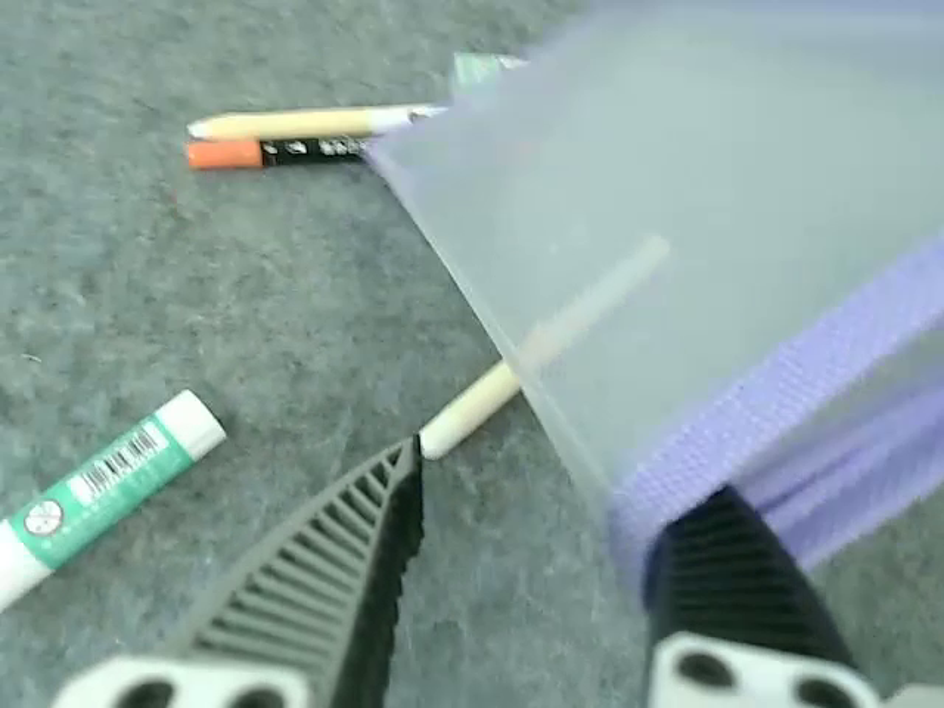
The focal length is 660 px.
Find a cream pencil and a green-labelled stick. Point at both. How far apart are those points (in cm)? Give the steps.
Cream pencil: pixel (472, 413), depth ~ 24.0 cm
Green-labelled stick: pixel (105, 496), depth ~ 19.2 cm
Gap across the image ~ 10.7 cm
Depth gap = 24.0 - 19.2 = 4.8 cm
Straight-line distance = sqrt(gap across the image**2 + depth gap**2) = sqrt(10.7**2 + 4.8**2) = 11.7 cm
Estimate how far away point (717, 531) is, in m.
0.103
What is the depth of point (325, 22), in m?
0.291
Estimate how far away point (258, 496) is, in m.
0.220
